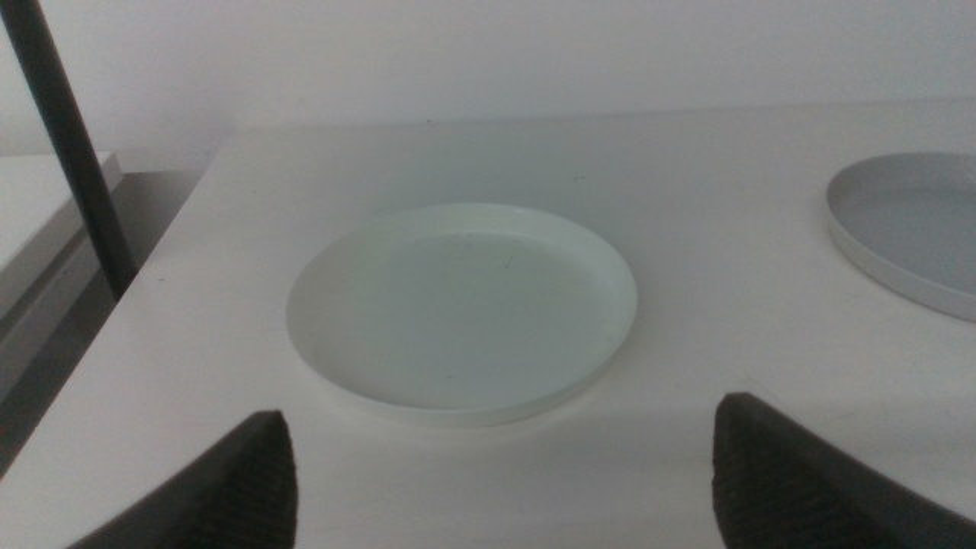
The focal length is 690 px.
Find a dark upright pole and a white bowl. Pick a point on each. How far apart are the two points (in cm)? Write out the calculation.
Dark upright pole: pixel (69, 145), depth ≈ 37.8 cm
White bowl: pixel (462, 310), depth ≈ 38.8 cm
Difference across the image ≈ 23.2 cm
Depth difference = 38.8 − 37.8 = 1.0 cm
Distance = √(difference across the image² + depth difference²) = √(23.2² + 1.0²) = 23.2 cm
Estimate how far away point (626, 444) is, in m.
0.305
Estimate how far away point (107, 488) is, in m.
0.295
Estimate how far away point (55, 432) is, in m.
0.324
